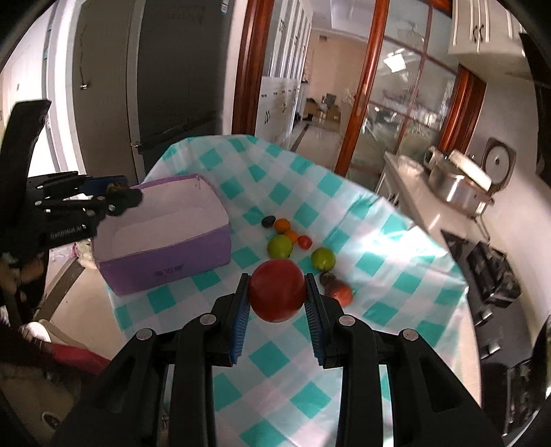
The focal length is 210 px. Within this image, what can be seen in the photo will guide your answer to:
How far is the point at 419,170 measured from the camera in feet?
2.932

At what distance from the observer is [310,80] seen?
14.880ft

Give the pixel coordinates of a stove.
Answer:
(495,272)

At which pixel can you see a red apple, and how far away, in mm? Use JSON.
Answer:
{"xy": [277, 291], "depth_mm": 107}

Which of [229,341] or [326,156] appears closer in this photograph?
[229,341]

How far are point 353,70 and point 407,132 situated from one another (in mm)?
4614

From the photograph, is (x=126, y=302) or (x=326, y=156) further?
(x=326, y=156)

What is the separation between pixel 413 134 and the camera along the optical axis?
1.220 m

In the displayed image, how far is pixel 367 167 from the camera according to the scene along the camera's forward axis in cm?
143.4

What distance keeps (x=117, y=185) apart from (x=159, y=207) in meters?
0.419

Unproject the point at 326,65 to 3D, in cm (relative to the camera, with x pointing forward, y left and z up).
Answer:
(415.0, -128.0, 421.8)

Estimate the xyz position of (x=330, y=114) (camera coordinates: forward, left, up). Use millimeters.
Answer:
(4981, -1435, 3068)

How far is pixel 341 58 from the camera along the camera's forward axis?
393.4 centimetres

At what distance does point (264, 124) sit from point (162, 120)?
129.2cm

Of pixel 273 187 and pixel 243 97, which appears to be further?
pixel 243 97

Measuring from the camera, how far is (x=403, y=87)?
0.973m

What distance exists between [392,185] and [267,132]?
1491mm

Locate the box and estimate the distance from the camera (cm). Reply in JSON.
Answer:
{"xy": [165, 237], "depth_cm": 51.8}

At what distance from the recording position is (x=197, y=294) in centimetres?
42.1

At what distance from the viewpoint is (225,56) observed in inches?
38.51
